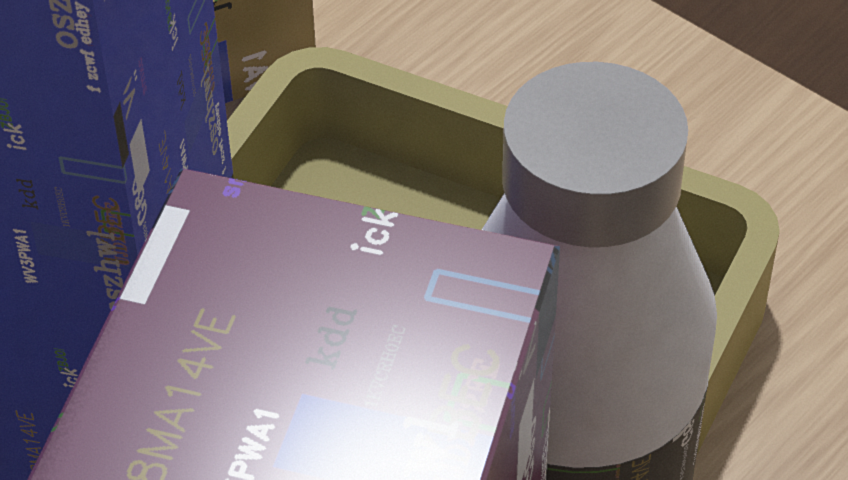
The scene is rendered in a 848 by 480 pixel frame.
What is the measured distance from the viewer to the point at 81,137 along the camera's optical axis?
0.343m

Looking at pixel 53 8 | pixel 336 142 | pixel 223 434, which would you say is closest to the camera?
pixel 223 434

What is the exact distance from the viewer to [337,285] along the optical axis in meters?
0.307

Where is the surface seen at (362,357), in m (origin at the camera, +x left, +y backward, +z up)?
(0.009, -0.298, -0.017)

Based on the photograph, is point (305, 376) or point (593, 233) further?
point (593, 233)

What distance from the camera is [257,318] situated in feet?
0.995

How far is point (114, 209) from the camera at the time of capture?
356mm

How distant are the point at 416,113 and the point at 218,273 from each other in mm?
215

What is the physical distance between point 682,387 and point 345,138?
7.86 inches

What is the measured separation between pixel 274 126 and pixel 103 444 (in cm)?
23.8

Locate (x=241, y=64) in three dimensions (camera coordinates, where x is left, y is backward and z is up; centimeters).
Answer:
(4.9, -54.6, 4.7)

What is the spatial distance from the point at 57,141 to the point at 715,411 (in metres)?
0.197

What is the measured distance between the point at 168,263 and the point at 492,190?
0.733 ft

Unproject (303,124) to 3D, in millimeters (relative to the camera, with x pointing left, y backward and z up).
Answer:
(32, -535, 30)

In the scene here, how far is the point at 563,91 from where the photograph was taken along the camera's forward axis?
0.338 metres

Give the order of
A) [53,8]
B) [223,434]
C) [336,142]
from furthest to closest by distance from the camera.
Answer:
[336,142] > [53,8] > [223,434]

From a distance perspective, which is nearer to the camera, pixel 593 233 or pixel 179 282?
pixel 179 282

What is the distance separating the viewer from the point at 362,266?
310 mm

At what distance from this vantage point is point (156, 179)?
36.8 cm

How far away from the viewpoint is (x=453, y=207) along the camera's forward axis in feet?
1.722

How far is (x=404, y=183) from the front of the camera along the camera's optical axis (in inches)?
20.88

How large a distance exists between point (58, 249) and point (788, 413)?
7.71 inches
